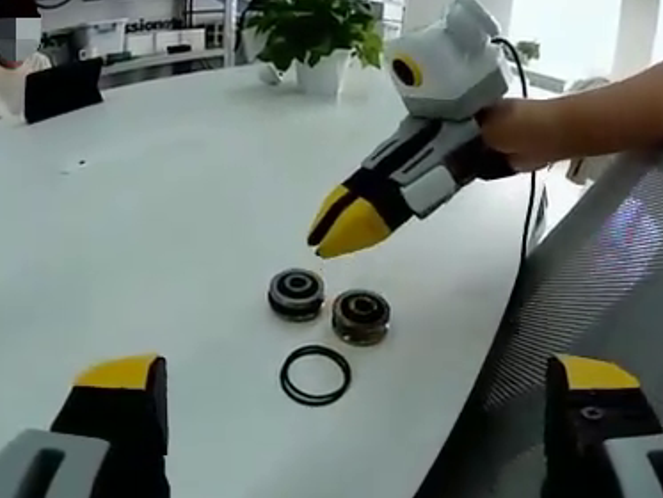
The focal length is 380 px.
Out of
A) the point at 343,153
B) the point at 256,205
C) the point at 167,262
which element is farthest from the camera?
the point at 343,153

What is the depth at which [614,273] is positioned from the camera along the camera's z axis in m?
0.23

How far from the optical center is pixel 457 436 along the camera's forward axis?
21.9cm

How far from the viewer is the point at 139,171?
18.62 inches

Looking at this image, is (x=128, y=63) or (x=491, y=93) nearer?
(x=491, y=93)

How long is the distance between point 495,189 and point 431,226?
162 millimetres

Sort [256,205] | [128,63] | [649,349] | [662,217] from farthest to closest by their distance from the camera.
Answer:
[128,63], [256,205], [662,217], [649,349]

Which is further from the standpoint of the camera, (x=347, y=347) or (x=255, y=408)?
(x=347, y=347)

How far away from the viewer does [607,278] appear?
9.20 inches

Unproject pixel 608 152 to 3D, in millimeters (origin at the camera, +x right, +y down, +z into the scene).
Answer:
(230, -73, 243)

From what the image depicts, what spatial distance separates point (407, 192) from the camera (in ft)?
0.74

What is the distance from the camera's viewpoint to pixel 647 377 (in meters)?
0.14

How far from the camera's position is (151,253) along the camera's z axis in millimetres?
331

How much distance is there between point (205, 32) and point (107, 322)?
2.91m

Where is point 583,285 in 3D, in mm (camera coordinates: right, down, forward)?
(207, 38, 261)

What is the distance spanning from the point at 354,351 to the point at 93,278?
0.24 meters

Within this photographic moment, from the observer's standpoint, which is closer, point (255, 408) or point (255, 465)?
point (255, 465)

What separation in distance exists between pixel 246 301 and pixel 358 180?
129 mm

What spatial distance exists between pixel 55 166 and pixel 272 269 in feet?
1.44

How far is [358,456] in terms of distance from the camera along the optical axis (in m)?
0.19

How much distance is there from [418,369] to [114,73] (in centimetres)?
286.8

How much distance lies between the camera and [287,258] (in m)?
0.34

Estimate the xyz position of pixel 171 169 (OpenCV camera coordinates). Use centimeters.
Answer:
(-22.6, -10.3, 48.5)
